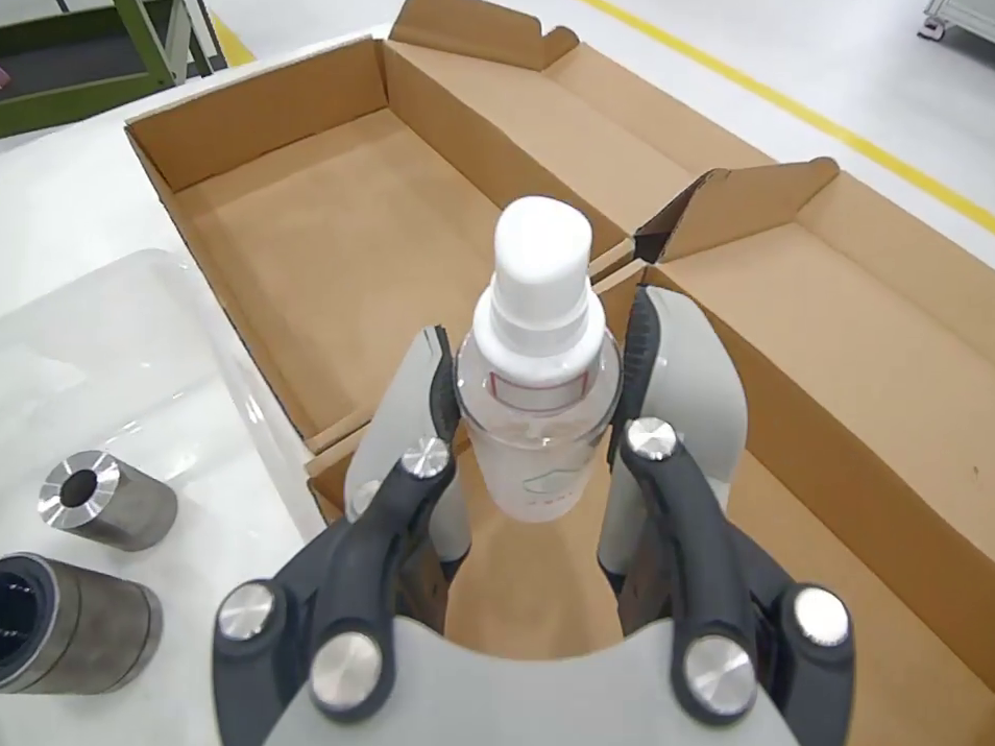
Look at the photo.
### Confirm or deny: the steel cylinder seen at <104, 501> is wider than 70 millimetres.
no

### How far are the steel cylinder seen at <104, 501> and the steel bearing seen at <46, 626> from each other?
59 millimetres

